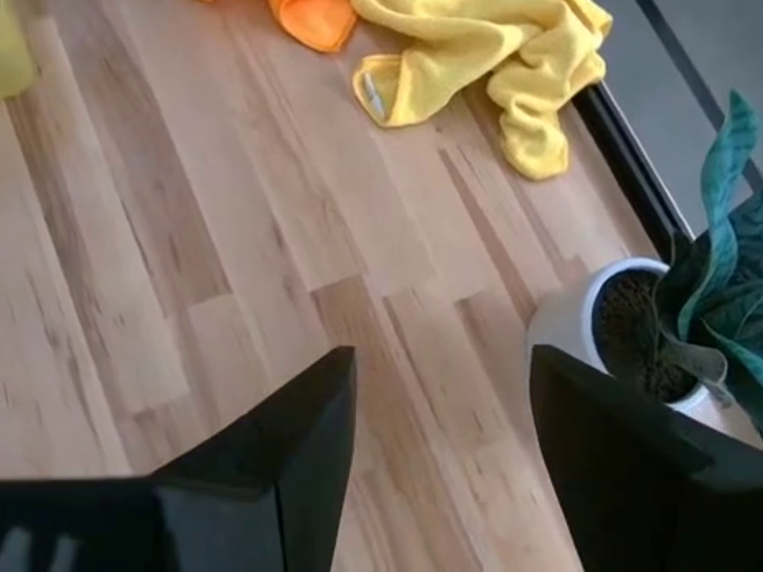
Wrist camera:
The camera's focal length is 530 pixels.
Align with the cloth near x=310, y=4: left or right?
Left
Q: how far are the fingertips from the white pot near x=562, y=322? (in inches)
9.9 in
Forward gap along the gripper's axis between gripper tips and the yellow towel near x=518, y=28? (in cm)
34.4 cm
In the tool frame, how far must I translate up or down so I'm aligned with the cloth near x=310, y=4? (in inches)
4.3 in up
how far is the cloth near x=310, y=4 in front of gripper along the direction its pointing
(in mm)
364 mm
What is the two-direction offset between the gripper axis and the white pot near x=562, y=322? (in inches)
3.7 in right, 3.6 in down
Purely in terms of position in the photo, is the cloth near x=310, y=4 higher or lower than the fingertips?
Higher
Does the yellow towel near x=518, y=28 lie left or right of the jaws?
Right
